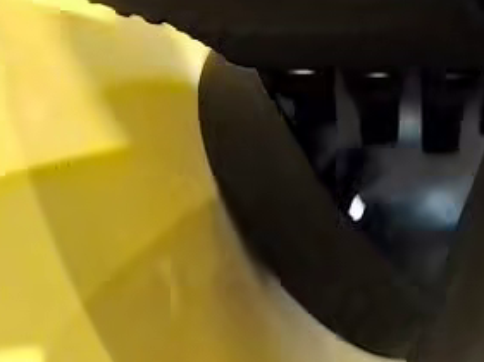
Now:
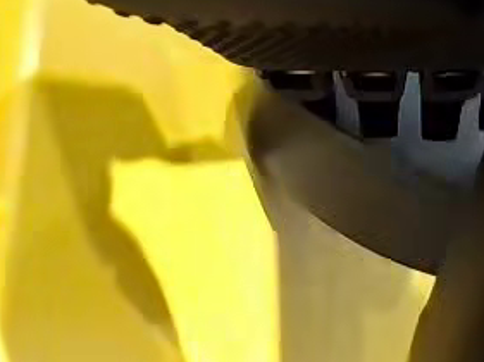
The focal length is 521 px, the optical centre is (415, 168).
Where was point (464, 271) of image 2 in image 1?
on the gripper
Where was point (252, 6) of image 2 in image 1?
on the gripper
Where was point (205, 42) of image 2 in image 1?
on the gripper
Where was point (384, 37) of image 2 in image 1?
on the gripper
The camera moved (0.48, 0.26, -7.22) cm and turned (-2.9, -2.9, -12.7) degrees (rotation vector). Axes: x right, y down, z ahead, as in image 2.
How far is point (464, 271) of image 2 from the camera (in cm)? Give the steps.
In image 1: it moves with the camera, so can't triangulate
Depth by eye: about 7.0 cm
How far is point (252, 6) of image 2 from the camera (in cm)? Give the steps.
In image 1: it moves with the camera, so can't triangulate
Depth by eye: about 6.0 cm
